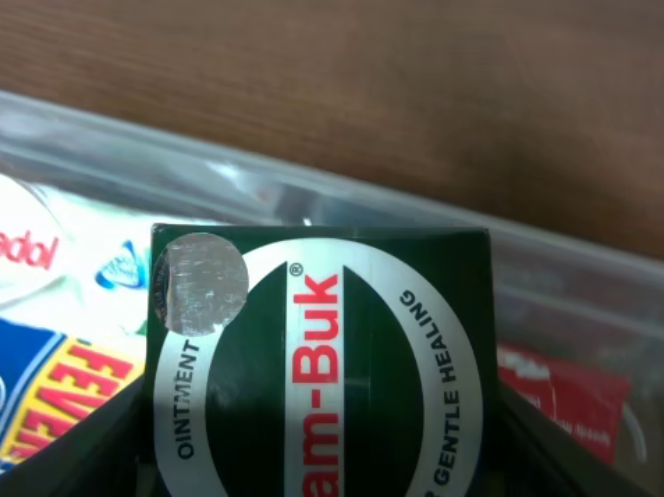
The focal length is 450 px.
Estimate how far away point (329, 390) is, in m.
0.08
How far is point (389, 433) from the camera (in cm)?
7.6
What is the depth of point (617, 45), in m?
0.25
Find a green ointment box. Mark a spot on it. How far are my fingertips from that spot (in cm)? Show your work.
Where the fingertips would meet: pixel (320, 410), depth: about 9.5 cm
Green ointment box: pixel (320, 383), depth: about 7.6 cm
Ahead = object depth - fingertip depth = 7.6 - 9.5 = -1.9 cm
Right of the fingertips: about 0.0 cm
Down from the fingertips: about -1.1 cm
Total distance = sqrt(ahead^2 + right^2 + down^2) = sqrt((-1.9)^2 + 0.0^2 + (-1.1)^2) = 2.2 cm
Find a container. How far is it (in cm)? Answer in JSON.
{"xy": [611, 311], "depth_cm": 20.4}
